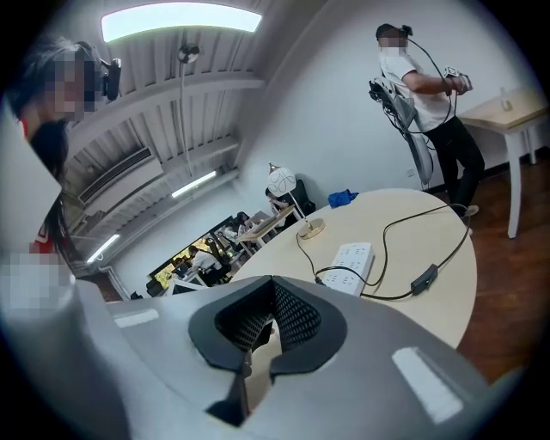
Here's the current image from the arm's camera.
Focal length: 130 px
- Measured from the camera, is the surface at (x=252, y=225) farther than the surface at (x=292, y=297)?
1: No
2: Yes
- 2
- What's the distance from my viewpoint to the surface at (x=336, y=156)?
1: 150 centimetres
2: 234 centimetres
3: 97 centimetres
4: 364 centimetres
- 1
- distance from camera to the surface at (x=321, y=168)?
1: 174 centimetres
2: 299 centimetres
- 1
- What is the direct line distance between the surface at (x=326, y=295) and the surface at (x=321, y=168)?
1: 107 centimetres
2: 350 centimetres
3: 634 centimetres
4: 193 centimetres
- 4
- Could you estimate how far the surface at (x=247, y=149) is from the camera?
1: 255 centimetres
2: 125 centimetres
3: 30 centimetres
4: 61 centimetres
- 1
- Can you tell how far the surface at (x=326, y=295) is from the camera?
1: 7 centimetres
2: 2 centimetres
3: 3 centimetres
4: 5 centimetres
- 1
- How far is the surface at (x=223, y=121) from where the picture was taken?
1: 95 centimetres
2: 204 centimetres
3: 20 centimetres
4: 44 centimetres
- 2
